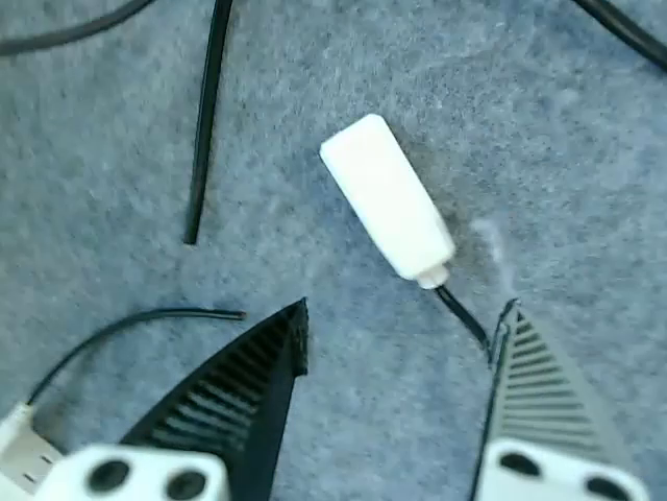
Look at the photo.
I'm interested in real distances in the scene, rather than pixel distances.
[INFO] pixel column 586, row 318 → pixel column 563, row 203 length: 43 mm
[INFO] pixel column 315, row 52 → pixel column 558, row 102 length: 79 mm
[INFO] pixel column 363, row 357 → pixel column 148, row 234 length: 102 mm
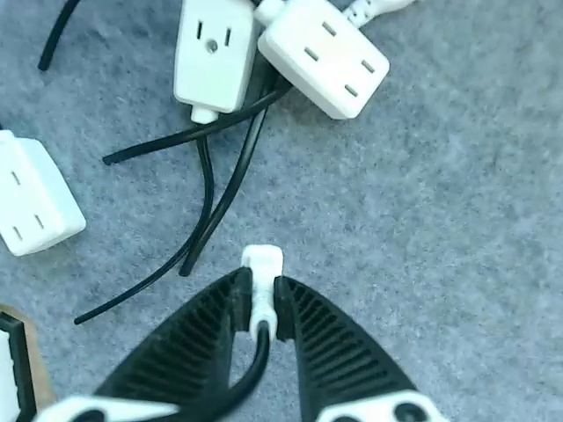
[INFO] the slotted outlet at pixel column 325, row 57 → the side outlet at pixel column 31, row 198 length: 141 mm
[INFO] the white two-prong plug at pixel column 262, row 260 → pixel column 422, row 148 length: 96 mm
[INFO] pixel column 106, row 331 → pixel column 85, row 69 length: 130 mm
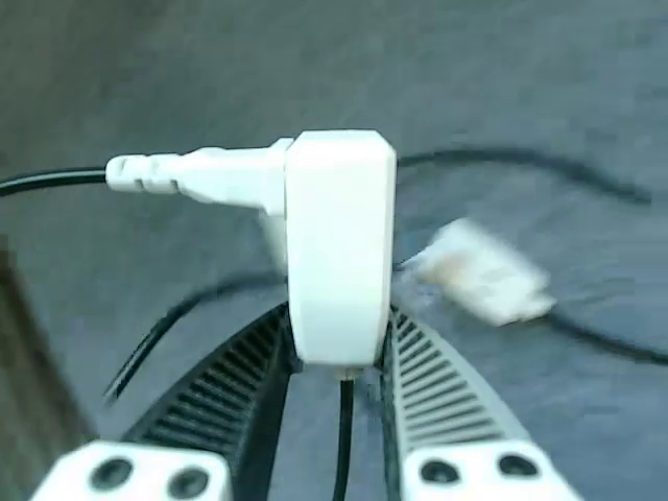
[INFO] the white socket block at pixel column 338, row 245 → the seated plug at pixel column 199, row 173 length: 38 mm
[INFO] pixel column 519, row 240 → pixel column 366, row 39 length: 127 mm
[INFO] pixel column 500, row 434 → pixel column 277, row 91 length: 231 mm
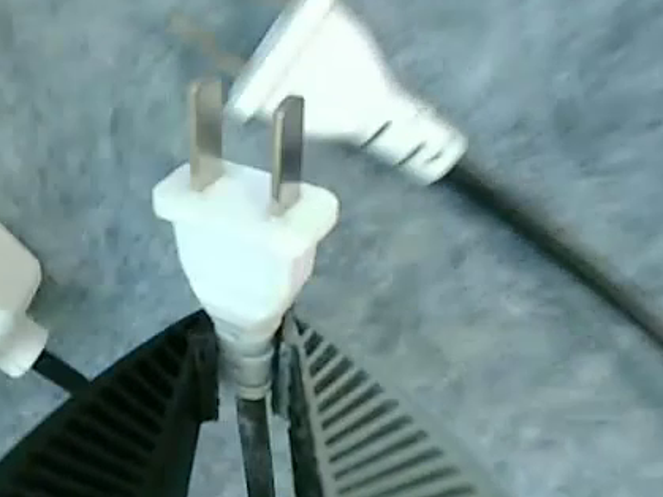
[INFO] pixel column 401, row 420 → the blurred angled plug at pixel column 336, row 84 length: 58 mm
[INFO] pixel column 659, row 328 → pixel column 619, row 146 length: 44 mm
[INFO] pixel column 410, row 456 → pixel column 565, row 356 length: 81 mm
